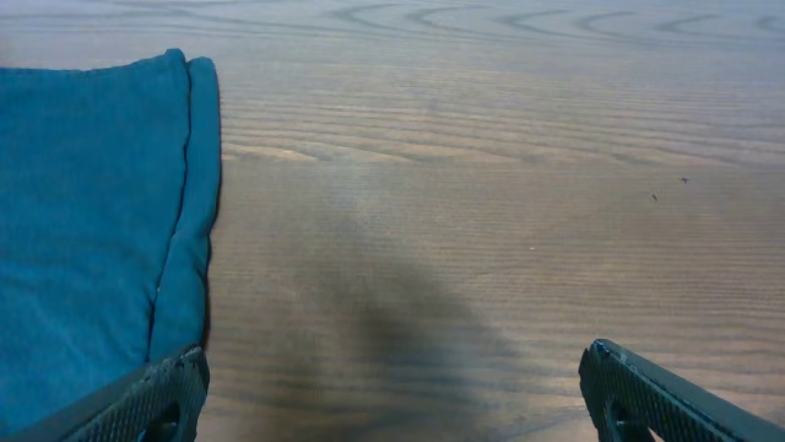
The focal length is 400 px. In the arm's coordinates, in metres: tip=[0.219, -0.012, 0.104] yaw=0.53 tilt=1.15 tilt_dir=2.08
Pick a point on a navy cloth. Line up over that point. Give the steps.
Navy cloth: pixel (111, 133)
Where the gripper would land: below the image
Error right in the image ≈ -0.211 m
Error up in the image ≈ 0.207 m
Image right, in the arm's axes = (cos(yaw), sin(yaw)) = (cos(0.53), sin(0.53)) = (0.863, 0.506)
Image up, in the arm's axes = (-sin(yaw), cos(yaw)) = (-0.506, 0.863)
Move = error right * image right + error up * image up = -0.211 * (0.863, 0.506) + 0.207 * (-0.506, 0.863) = (-0.287, 0.072) m
Goal = tip + move = (0.219, -0.012) + (-0.287, 0.072) = (-0.068, 0.060) m
Distance to move = sqrt((-0.287)^2 + 0.072^2) = 0.296 m
Lined up already (within 0.02 m)? 0.296 >= 0.02, so no
